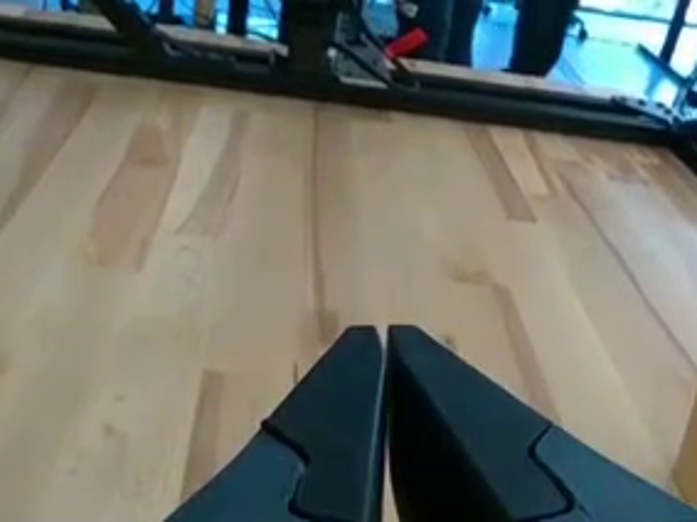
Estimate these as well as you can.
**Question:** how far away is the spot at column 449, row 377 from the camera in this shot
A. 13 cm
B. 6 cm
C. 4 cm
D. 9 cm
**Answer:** D

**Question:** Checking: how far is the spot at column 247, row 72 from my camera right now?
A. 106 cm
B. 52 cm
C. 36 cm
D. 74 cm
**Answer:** D

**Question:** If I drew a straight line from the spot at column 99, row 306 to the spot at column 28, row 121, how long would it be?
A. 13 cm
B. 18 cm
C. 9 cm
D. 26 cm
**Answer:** D

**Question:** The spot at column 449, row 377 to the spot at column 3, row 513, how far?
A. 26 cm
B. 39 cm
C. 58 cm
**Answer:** A

